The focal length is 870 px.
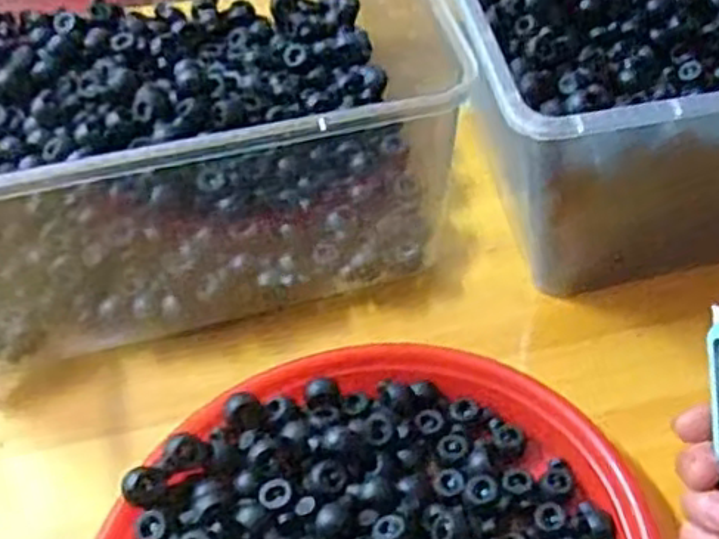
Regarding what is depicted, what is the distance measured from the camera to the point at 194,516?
0.391 metres

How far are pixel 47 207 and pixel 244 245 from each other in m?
0.105

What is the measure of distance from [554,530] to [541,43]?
25.8 cm

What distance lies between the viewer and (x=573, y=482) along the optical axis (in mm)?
399

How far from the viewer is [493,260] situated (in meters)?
0.507

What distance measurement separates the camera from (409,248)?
19.05 inches

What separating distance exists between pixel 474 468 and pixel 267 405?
0.341ft

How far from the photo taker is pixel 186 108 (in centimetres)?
51.6

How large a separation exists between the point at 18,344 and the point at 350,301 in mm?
166

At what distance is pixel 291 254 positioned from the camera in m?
0.485

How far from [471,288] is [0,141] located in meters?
0.270

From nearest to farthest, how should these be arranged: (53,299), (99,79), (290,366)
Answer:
1. (290,366)
2. (53,299)
3. (99,79)

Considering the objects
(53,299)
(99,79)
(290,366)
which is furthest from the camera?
(99,79)

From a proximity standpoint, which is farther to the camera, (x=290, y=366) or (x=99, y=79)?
(x=99, y=79)

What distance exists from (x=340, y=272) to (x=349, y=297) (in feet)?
0.095

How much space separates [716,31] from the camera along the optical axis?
54.1 centimetres

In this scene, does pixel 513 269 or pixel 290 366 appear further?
pixel 513 269

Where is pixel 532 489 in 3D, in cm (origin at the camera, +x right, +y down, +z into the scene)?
(8.2, 10.4, 39.6)

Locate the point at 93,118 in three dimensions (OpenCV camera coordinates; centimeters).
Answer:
(-13.9, -8.0, 52.2)

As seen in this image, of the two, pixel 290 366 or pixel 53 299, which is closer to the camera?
pixel 290 366

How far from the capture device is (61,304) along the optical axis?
480 millimetres

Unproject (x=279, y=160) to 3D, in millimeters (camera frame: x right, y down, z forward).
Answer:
(-40, -59, 505)

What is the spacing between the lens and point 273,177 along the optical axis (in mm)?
502
